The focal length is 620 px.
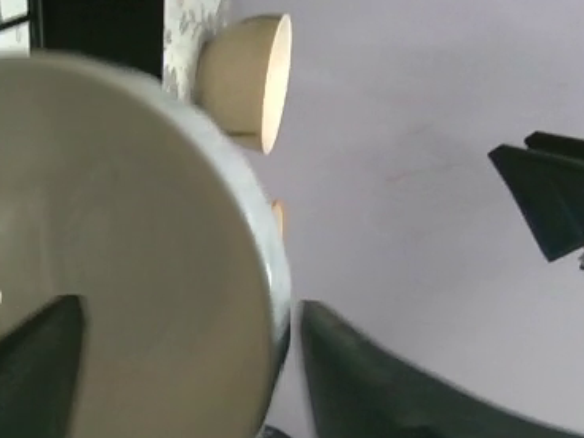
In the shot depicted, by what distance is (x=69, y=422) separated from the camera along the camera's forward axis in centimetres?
12.6

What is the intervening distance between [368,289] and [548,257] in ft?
1.045

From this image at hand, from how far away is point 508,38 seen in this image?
603 mm

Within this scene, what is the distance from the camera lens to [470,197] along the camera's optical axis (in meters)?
0.660

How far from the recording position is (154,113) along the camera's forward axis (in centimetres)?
12.6

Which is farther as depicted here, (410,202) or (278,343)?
(410,202)

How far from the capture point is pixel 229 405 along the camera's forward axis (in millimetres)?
132

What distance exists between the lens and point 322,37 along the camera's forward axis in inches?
24.51

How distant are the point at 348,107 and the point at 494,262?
0.729ft

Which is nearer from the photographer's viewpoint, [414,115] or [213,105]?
[213,105]

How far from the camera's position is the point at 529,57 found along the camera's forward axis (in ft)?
1.989

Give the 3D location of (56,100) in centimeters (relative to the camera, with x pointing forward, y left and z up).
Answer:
(12.6, 4.9, 2.5)

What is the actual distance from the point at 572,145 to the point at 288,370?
44.0 cm

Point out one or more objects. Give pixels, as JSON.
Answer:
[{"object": "white bowl", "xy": [67, 264]}]

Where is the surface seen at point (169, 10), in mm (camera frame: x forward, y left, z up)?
(417, 84, 141)

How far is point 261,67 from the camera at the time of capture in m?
0.481

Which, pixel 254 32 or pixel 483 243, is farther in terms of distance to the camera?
pixel 483 243

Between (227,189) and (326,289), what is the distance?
0.602 meters
